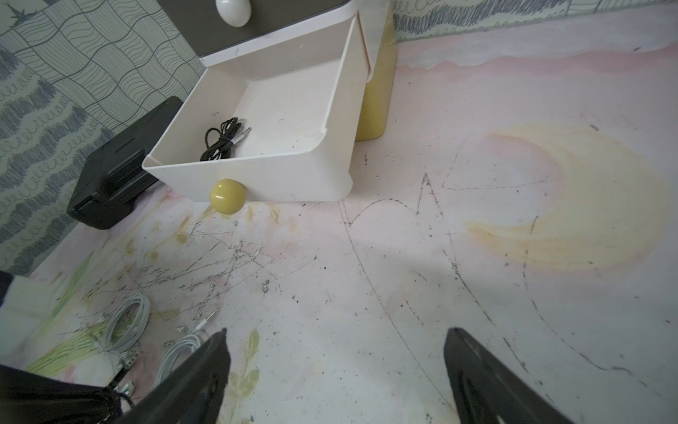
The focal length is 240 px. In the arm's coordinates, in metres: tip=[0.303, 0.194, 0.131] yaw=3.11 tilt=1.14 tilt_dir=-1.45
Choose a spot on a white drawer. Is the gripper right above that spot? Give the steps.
White drawer: at (293, 87)
Where the gripper would land: (386, 371)
Offset right in the picture: about -0.068 m
Offset up in the picture: about 0.274 m
Picture right, in the arm's axes = (cos(yaw), sin(yaw)) = (cos(3.11), sin(3.11)) = (-1.000, 0.032)
Picture up, in the arm's axes = (-sin(yaw), cos(yaw)) = (-0.032, -1.000)
Move = offset right * picture right + offset up * picture up = -0.068 * (-1.000, 0.032) + 0.274 * (-0.032, -1.000) = (0.059, -0.276) m
Target = tip + move = (0.303, 0.194) + (0.059, -0.276) = (0.362, -0.082) m
Distance to move = sqrt(0.059^2 + (-0.276)^2) = 0.282 m
Lined up (within 0.02 m)? 0.282 >= 0.02, so no
